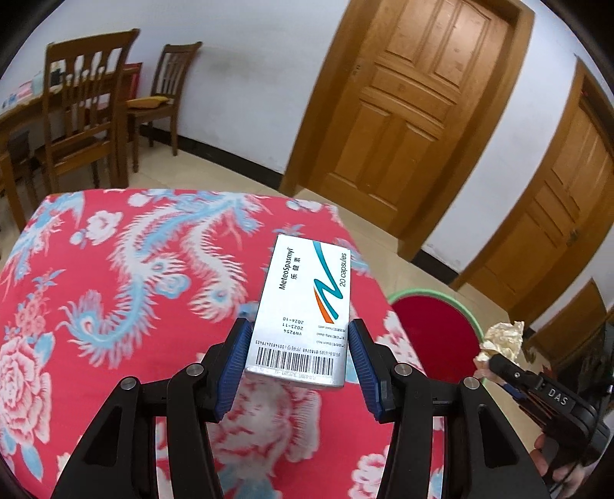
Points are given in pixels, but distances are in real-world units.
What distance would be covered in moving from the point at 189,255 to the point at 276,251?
0.546ft

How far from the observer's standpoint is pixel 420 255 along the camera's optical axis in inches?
54.30

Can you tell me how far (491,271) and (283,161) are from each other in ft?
5.582

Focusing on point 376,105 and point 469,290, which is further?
point 469,290

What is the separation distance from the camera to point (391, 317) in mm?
292

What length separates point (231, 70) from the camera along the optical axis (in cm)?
111.1

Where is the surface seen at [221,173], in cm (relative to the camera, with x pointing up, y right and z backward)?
(61.8, -55.6, -149.8)

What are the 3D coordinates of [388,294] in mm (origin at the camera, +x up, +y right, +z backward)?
(-164, 448, -1163)

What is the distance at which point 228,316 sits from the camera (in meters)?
0.226

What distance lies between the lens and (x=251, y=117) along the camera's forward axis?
1287 millimetres

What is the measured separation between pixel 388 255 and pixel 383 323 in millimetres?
1222

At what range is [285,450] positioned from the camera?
15.0 centimetres

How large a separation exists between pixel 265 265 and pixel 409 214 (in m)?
1.448

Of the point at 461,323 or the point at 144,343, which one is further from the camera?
the point at 461,323

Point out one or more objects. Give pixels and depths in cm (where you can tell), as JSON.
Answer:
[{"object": "bin", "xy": [433, 326], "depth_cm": 42.9}, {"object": "white medicine box", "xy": [304, 307], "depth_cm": 12.5}, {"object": "paper ball", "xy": [503, 338]}, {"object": "red flowered tablecloth", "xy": [114, 288], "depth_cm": 19.5}]

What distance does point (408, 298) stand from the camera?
403mm

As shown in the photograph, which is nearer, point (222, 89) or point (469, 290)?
point (222, 89)

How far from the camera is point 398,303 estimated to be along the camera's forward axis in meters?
0.395
